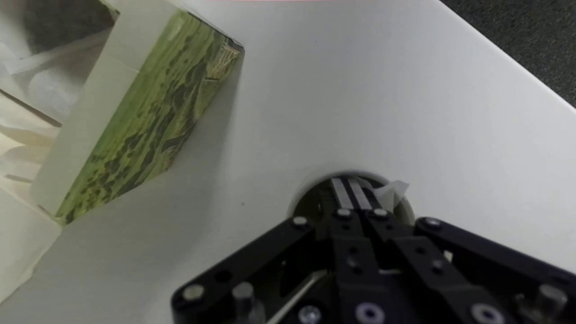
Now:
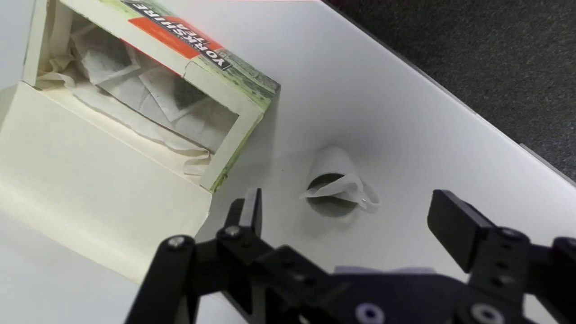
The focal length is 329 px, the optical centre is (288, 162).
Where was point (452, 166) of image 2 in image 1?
[530, 203]
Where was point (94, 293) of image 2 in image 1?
out of view
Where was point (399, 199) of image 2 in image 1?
hidden
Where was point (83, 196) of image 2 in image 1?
out of view
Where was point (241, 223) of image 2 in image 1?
on the gripper
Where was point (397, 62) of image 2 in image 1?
[439, 15]
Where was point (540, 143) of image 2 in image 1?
hidden
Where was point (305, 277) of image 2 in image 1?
on the gripper
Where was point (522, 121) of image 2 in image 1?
hidden
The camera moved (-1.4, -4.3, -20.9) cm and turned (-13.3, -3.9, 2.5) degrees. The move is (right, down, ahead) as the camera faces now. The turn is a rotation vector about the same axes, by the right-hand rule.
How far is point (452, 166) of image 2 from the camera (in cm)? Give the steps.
Match in image 1: (530, 203)
Lens distortion: small
Without the rotation = (530, 203) rotated by (13.3, 3.9, -2.5) degrees = (567, 115)
Shift in x = 567 - 452 = 115 px
Pixels from centre = 567 - 288 = 279 px
Depth = (focal length × move right - pixels from centre × move ahead) / shift = (329 × (-1.4) - 279 × (-20.9)) / 115 = (-460.6 - (-5831.1)) / 115 = 5370.5 / 115 = 46.7 cm
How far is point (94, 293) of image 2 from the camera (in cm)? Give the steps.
Match in image 1: out of view, so can't triangulate
Depth ≈ 66.1 cm
